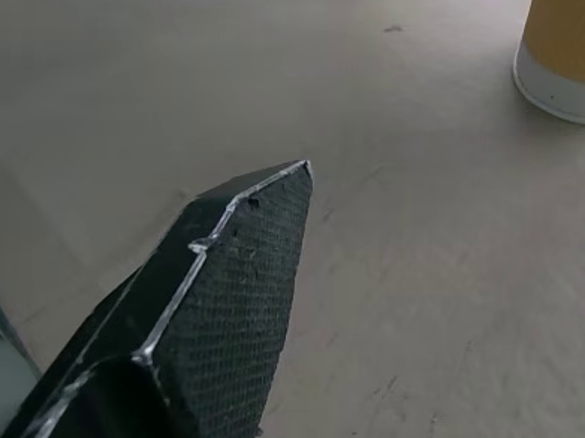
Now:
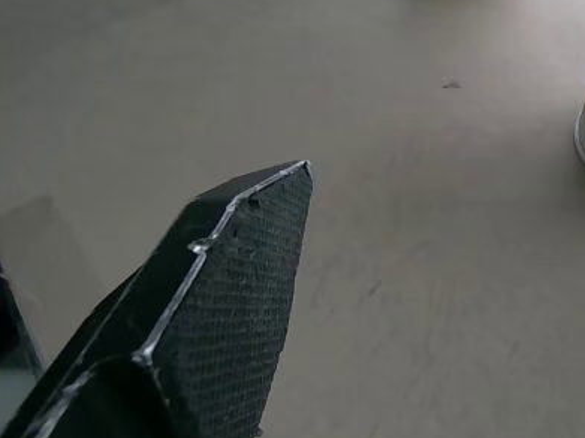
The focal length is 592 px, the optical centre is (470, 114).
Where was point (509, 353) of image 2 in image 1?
[457, 264]
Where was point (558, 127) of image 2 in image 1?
[498, 63]
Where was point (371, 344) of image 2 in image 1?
[326, 264]
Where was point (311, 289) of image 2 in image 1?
hidden
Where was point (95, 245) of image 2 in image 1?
[39, 190]
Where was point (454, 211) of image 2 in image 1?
[400, 142]
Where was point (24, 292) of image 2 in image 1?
out of view
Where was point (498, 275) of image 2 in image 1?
[444, 197]
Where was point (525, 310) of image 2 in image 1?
[471, 226]
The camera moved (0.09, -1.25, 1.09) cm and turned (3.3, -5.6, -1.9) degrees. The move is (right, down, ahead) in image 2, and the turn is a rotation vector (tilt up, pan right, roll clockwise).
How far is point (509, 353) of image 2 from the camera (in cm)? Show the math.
In image 1: (457, 264)
Lens distortion: small
Without the rotation = (457, 264) rotated by (-3.3, 5.6, 1.9) degrees = (510, 302)
Shift in y = 302 - 353 = -51 px
Pixels from centre = 302 - 114 = 188 px
Depth = (focal length × move down - pixels from centre × move ahead) / shift = (592 × (-1.25) - 188 × 1.09) / (-51) = (-740 - 204.92) / (-51) = -944.92 / (-51) = 18.5 cm
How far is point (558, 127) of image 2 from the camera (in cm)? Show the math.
In image 1: (498, 63)
Lens distortion: small
Without the rotation = (498, 63) rotated by (-3.3, 5.6, 1.9) degrees = (557, 99)
Shift in y = 99 - 127 = -28 px
Pixels from centre = 99 - 114 = -15 px
Depth = (focal length × move down - pixels from centre × move ahead) / shift = (592 × (-1.25) - (-15) × 1.09) / (-28) = (-740 - (-16.35)) / (-28) = -723.65 / (-28) = 25.8 cm
